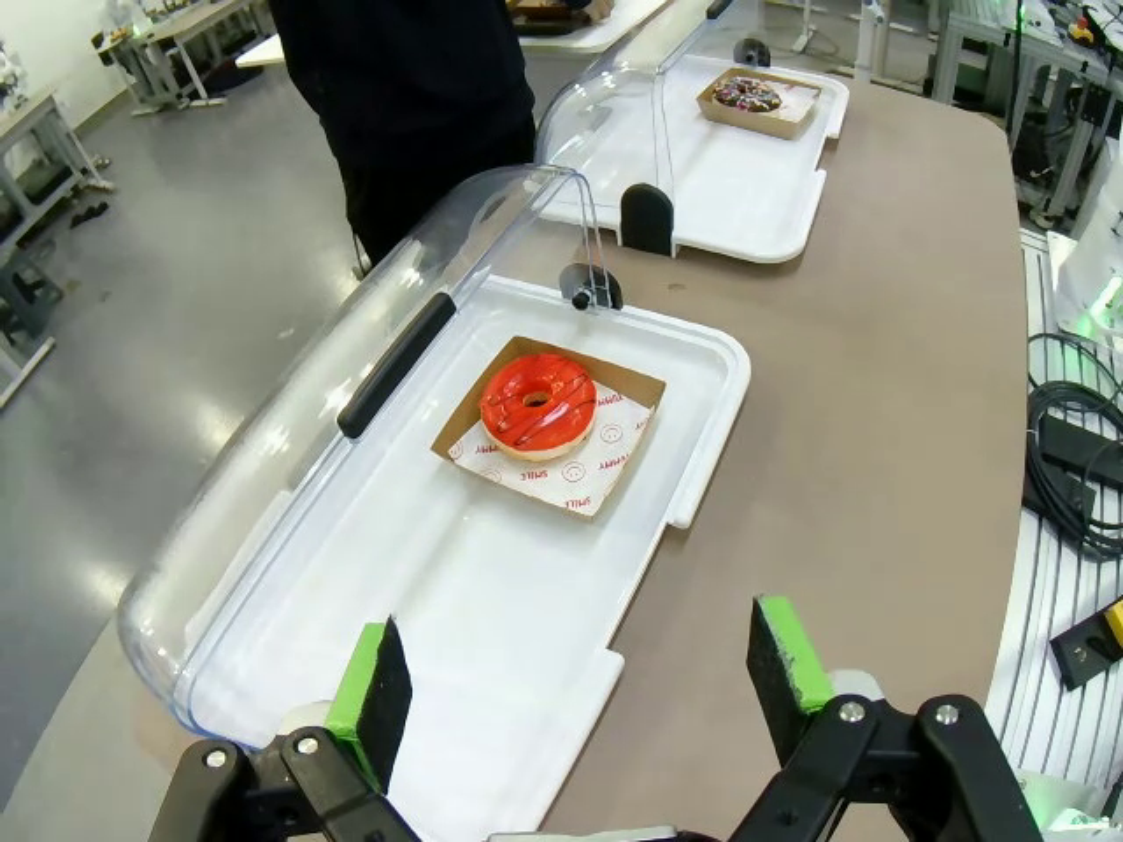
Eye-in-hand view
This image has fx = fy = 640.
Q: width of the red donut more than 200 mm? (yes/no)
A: No
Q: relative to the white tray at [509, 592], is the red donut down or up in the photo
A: up
